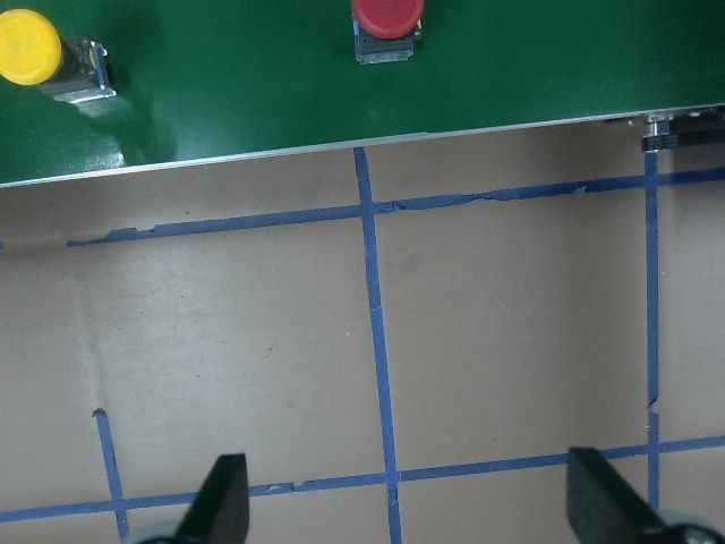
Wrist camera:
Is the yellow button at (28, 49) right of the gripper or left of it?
left

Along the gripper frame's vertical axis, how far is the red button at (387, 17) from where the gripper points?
7.4 inches up

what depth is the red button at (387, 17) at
12.2 inches

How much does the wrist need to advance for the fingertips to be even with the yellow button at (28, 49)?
5.8 inches

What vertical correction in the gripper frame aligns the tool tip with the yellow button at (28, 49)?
6.5 inches up

